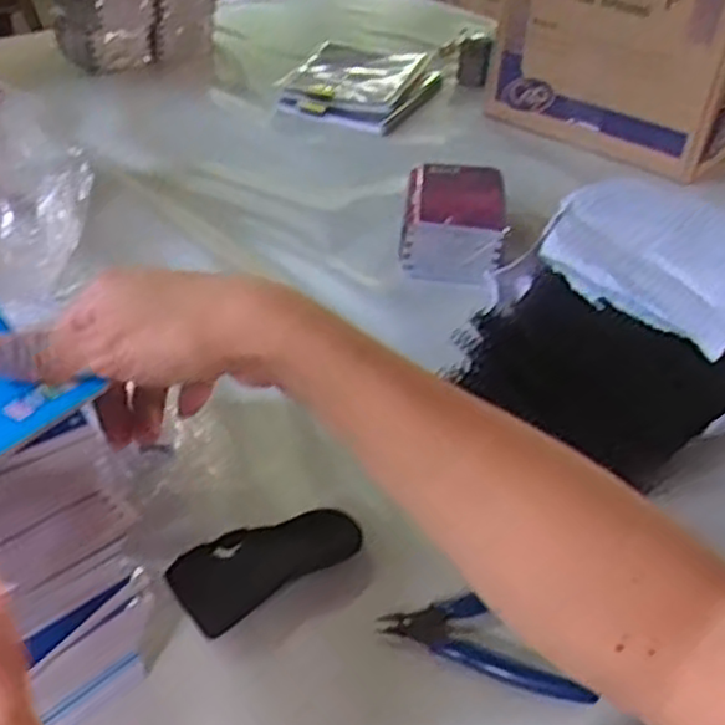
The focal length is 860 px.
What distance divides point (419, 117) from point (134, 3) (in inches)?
15.98

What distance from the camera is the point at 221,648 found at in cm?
47.5

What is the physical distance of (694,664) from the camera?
30.7 centimetres

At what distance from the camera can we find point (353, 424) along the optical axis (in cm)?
33.0

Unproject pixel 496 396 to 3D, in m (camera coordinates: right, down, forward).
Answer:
(0.101, 0.026, 0.657)

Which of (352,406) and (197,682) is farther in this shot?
(197,682)

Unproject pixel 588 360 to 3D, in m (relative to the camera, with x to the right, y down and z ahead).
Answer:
(0.163, -0.001, 0.634)

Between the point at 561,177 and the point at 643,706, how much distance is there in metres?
0.825

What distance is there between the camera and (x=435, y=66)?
1.234m

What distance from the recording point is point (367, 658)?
0.481 m

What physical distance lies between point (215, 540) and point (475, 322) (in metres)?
0.262

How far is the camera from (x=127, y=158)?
3.008ft

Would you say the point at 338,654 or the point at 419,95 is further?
the point at 419,95

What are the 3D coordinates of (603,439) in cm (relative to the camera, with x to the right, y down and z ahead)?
(18.1, 5.9, 65.4)

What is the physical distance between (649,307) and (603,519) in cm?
31.3

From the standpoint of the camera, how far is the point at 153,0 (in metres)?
1.138

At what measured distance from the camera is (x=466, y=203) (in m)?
0.838

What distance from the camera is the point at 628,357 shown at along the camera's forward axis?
623 mm

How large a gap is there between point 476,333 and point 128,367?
0.373m

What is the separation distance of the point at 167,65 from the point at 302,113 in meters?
0.261

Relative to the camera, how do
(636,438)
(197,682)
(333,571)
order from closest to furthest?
(197,682), (333,571), (636,438)

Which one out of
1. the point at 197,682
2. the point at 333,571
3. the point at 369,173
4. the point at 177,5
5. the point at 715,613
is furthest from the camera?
the point at 177,5

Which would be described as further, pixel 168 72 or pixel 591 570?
pixel 168 72
